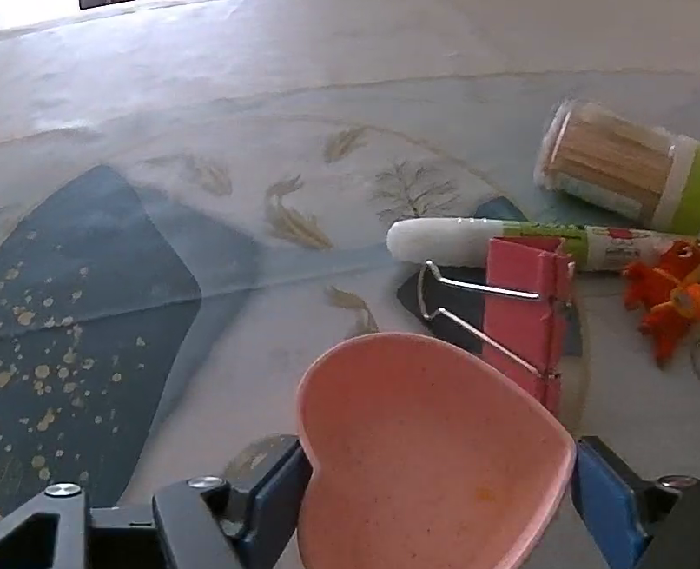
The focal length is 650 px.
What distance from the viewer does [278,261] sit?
247mm

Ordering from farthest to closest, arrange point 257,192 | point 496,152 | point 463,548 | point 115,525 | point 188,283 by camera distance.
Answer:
1. point 496,152
2. point 257,192
3. point 188,283
4. point 463,548
5. point 115,525

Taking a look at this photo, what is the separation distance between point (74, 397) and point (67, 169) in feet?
0.438

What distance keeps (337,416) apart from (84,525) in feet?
0.231

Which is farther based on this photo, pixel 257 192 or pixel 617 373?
pixel 257 192

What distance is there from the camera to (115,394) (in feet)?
0.663

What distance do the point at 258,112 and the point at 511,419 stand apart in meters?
0.233

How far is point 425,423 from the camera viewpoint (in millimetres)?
145

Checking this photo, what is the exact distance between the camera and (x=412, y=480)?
13.8 cm

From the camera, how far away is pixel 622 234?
237 mm

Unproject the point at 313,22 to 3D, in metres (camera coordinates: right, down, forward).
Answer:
(-0.028, -0.173, 0.409)

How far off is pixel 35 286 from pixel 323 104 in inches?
6.79

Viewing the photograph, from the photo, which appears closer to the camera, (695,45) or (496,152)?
(496,152)

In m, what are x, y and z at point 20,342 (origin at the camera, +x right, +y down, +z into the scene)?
(-0.121, 0.020, 0.215)

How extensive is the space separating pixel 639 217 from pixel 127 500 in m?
0.223

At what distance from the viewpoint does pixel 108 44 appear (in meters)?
0.385

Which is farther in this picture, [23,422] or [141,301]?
[141,301]

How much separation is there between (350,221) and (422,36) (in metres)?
0.195

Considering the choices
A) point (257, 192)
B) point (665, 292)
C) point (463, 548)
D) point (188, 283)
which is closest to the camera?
point (463, 548)

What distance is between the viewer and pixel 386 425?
0.473ft

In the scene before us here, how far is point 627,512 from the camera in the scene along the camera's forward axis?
97mm

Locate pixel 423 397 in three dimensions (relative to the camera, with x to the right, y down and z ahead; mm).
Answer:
(16, 26, 147)

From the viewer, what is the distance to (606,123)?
10.00 inches
